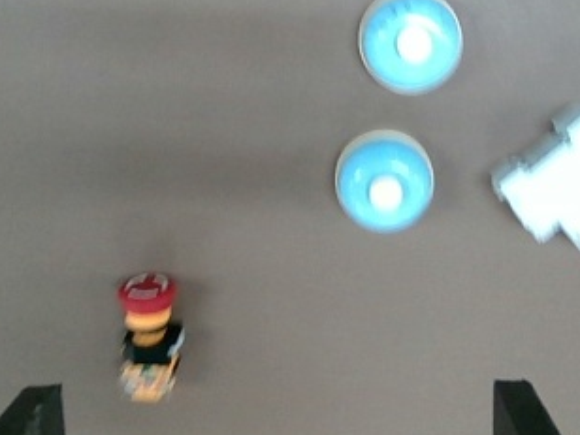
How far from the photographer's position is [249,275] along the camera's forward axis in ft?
1.663

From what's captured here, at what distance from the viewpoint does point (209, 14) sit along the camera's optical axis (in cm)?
45.8

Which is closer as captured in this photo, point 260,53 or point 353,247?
point 260,53

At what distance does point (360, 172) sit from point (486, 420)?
20.7cm

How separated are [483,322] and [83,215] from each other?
0.281 metres

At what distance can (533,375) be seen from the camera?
50.9 centimetres

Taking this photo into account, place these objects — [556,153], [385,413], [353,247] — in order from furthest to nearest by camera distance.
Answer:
1. [385,413]
2. [353,247]
3. [556,153]

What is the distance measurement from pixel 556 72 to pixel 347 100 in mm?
134

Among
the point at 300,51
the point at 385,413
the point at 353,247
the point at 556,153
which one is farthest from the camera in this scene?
the point at 385,413

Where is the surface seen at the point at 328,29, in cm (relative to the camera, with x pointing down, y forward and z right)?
(-12.0, 45.4, 2.5)

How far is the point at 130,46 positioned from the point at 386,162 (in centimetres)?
18.1

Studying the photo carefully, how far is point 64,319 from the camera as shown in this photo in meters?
0.528

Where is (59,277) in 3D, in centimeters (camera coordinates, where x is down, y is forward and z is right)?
(4.0, 51.9, -15.9)

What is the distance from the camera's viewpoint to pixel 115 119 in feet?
1.584

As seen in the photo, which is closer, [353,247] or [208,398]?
[353,247]

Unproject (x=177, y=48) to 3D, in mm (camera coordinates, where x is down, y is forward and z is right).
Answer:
(-110, 466, -72)

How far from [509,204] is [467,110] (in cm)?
6.8

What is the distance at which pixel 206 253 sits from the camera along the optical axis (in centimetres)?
50.5

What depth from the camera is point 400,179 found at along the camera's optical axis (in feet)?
1.477

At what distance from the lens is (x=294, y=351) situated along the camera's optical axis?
0.520m

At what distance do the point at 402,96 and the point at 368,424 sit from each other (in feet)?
0.766

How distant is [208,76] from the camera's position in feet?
1.541
